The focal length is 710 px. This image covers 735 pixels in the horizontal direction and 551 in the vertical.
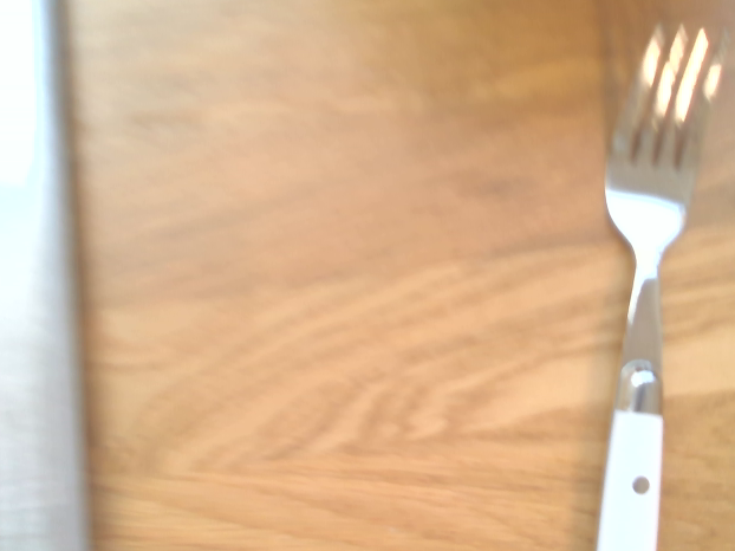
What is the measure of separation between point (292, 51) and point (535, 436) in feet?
0.43

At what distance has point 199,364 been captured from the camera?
7.88 inches

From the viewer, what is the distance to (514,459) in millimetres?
201

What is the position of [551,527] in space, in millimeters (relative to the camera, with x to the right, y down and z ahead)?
(51, 70, 200)

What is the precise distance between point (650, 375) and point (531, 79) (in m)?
0.09

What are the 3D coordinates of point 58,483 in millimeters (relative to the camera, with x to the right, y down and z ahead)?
(-82, 55, 192)

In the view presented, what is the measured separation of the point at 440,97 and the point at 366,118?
0.89 inches

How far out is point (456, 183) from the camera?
20.8 cm

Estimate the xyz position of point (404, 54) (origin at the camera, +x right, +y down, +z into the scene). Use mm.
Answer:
(11, -65, 211)

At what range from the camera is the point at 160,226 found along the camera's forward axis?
204mm

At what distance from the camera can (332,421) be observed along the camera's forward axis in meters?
0.20

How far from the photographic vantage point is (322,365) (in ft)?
0.66

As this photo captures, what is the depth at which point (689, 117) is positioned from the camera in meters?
0.21

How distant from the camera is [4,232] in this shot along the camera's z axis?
0.654 feet

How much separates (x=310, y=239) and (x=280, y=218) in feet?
0.03

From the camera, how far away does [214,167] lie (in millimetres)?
207

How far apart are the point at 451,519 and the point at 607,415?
0.05 m

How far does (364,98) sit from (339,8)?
0.03 meters
